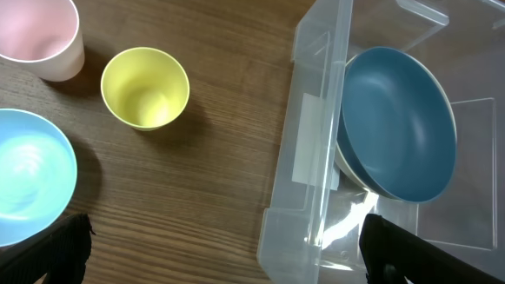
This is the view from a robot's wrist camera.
> is the yellow cup at (144, 79) right of the gripper?
A) Yes
B) No
B)
> Would the fingertips end up short of the light blue bowl at (11, 153) if the gripper moved forward exactly 4.2 inches?
A) Yes
B) No
A)
> left or right: which way does the pink cup at (27, 22) go to reach the container at (416, 13)?
A) left
B) right
B)
> Down or up — which way should the gripper shift in the frame to retreat from the pink cup at (27, 22)?
A) up
B) down
B)
